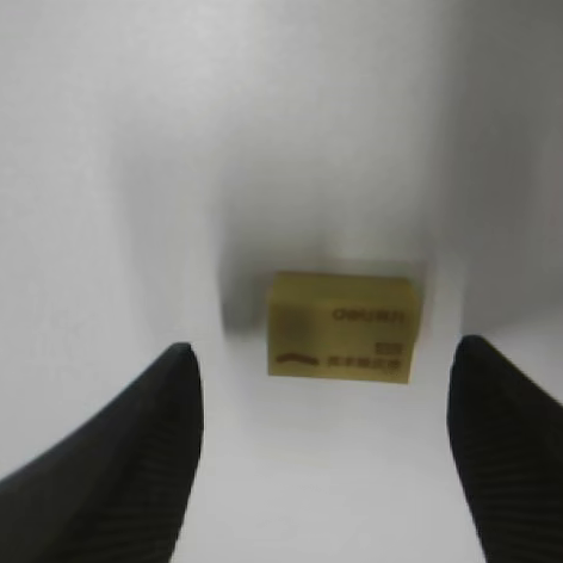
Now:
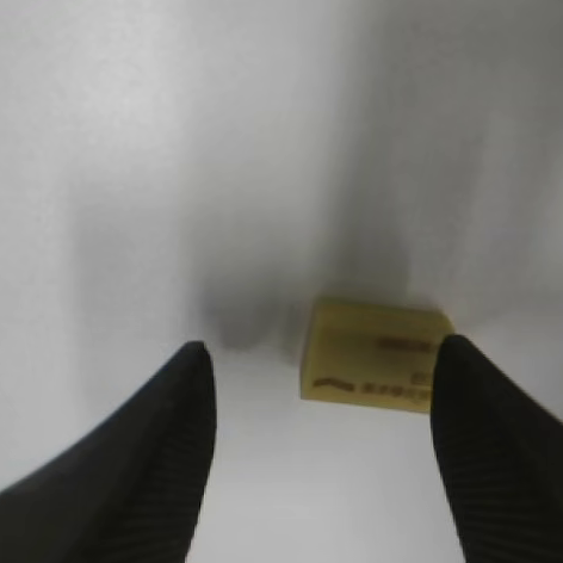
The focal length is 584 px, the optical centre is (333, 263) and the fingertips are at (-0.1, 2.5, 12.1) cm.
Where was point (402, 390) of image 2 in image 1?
[369, 361]
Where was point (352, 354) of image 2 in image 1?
[308, 329]
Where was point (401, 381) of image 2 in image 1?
[366, 352]
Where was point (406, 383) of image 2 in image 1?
[371, 353]
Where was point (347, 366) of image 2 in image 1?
[309, 341]
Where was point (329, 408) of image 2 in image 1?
[295, 382]
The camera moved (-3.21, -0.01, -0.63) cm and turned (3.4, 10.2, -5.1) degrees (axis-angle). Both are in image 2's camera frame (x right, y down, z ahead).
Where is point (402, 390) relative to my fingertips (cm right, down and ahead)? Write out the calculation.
Same point in image 1: (369, 361)
Lens distortion: small
With the camera's turn undone = (369, 361) rotated by (-3.4, -10.2, 5.1) degrees = (254, 396)
Shift in x = 254 − 402 = -148 px
Pixels from centre = 254 − 333 = -79 px
Depth = (focal length × move right − pixels from centre × move ahead) ÷ shift = (584 × (-3.21) − (-79) × (-0.63)) ÷ (-148) = (-1874.64 − 49.77) ÷ (-148) = -1924.41 ÷ (-148) = 13.0 cm
Right of the camera = (x − centre x) × depth ÷ focal length = (402 − 333) × 13.0 ÷ 584 = 1.5 cm
Down from the camera = (y − centre y) × depth ÷ focal length = (390 − 263) × 13.0 ÷ 584 = 2.8 cm
From the fingertips = (right, down, depth) − fingertips = (1.5, 2.8, 13.0) − (-0.1, 2.5, 12.1) = (1.6, 0.3, 0.9) cm
If I closed now, would that point be between the fingertips? maybe
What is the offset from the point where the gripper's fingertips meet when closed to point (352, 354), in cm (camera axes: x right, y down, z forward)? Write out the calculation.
Same point in image 1: (308, 329)
Lens distortion: small
With the camera's turn undone = (308, 329) rotated by (-3.4, -10.2, 5.1) degrees = (194, 359)
Shift in x = 194 − 352 = -158 px
Pixels from centre = 194 − 333 = -139 px
Depth = (focal length × move right − pixels from centre × move ahead) ÷ shift = (584 × (-3.21) − (-139) × (-0.63)) ÷ (-158) = (-1874.64 − 87.57) ÷ (-158) = -1962.21 ÷ (-158) = 12.4 cm
Right of the camera = (x − centre x) × depth ÷ focal length = (352 − 333) × 12.4 ÷ 584 = 0.4 cm
Down from the camera = (y − centre y) × depth ÷ focal length = (354 − 263) × 12.4 ÷ 584 = 1.9 cm
From the fingertips = (right, down, depth) − fingertips = (0.4, 1.9, 12.4) − (-0.1, 2.5, 12.1) = (0.5, -0.6, 0.3) cm
If I closed now, would that point be between the fingertips? maybe
